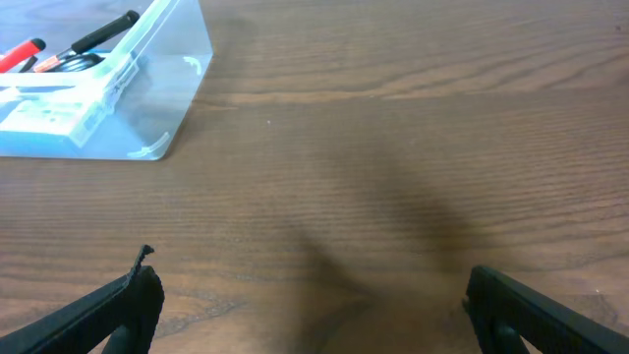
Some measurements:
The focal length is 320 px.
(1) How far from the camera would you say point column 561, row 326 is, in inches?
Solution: 2.4 inches
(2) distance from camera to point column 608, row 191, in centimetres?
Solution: 22.1 centimetres
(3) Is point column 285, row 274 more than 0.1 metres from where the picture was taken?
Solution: yes
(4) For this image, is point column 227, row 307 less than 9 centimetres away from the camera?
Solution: no
